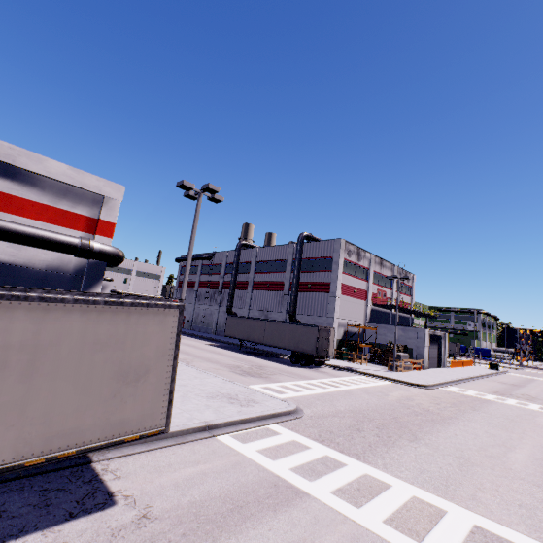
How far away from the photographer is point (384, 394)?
20.8 metres

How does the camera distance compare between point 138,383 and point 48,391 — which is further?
point 138,383

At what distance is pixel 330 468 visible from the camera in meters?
9.18

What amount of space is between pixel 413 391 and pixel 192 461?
19.6 metres

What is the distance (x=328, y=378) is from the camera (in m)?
24.9

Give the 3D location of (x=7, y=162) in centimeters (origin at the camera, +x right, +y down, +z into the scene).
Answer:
(-1325, -548, 1625)

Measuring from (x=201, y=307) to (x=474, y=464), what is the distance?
52.5 m

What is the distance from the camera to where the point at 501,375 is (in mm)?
44547

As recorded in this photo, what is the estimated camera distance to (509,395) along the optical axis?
2641 centimetres

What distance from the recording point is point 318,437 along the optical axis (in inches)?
456

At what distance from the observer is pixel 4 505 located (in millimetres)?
6306

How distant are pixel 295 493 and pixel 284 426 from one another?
4.75m

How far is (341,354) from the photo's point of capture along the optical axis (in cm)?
3719

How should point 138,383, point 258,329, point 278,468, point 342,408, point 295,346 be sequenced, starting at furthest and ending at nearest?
1. point 258,329
2. point 295,346
3. point 342,408
4. point 278,468
5. point 138,383

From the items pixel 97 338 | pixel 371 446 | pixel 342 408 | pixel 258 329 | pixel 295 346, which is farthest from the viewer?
pixel 258 329

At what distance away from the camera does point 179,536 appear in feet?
19.3

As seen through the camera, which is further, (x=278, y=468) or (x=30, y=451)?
(x=278, y=468)

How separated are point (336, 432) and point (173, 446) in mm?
6249

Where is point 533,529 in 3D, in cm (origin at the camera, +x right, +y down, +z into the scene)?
(615, 605, 710)

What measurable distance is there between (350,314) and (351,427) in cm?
2837

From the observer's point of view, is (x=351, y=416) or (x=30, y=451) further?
(x=351, y=416)

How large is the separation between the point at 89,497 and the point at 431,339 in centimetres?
4190

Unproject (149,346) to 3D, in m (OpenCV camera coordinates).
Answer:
(-2.52, 1.56, 6.64)
